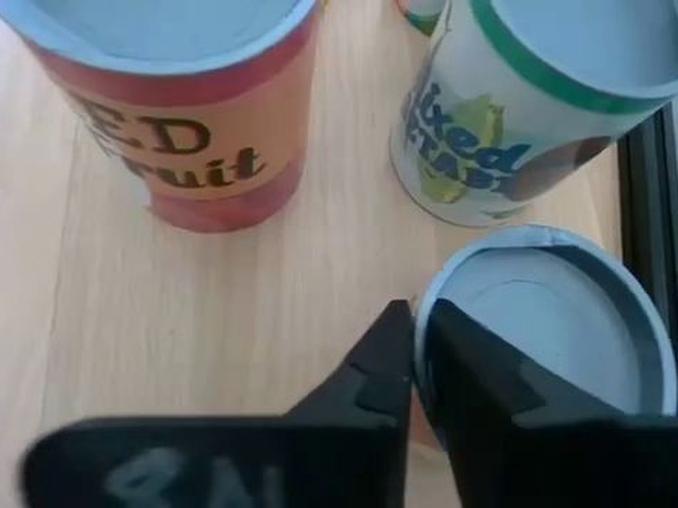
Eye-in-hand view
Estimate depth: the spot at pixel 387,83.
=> 18cm
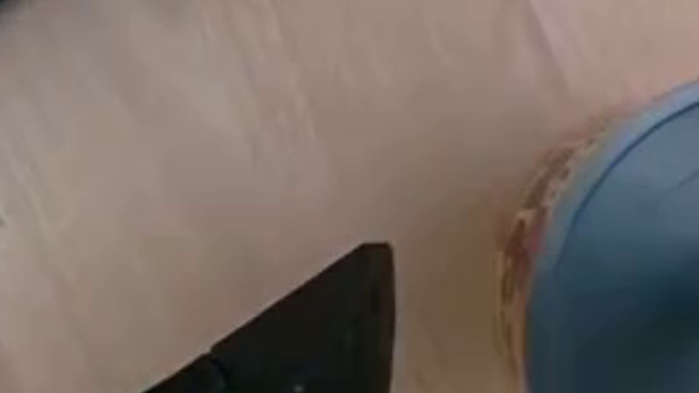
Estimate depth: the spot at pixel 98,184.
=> 13cm
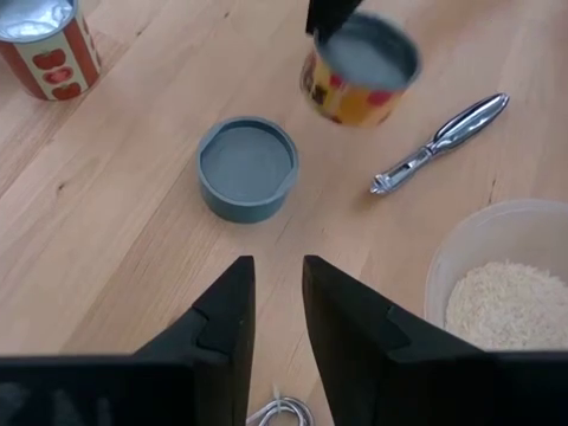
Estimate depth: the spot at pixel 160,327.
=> 23cm
